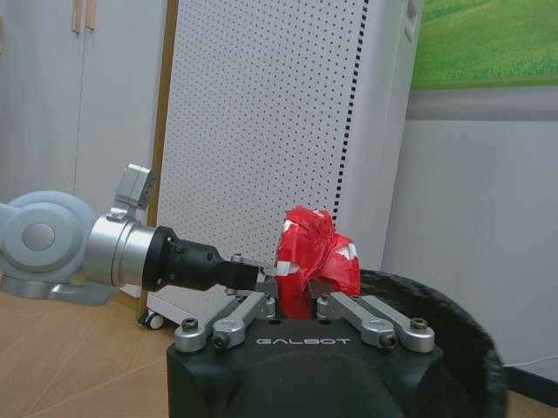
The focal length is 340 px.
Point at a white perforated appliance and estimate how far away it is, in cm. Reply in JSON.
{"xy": [289, 89], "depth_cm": 69.9}
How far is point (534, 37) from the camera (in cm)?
81.9
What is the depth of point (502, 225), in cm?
87.2
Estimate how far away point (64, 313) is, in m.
0.985
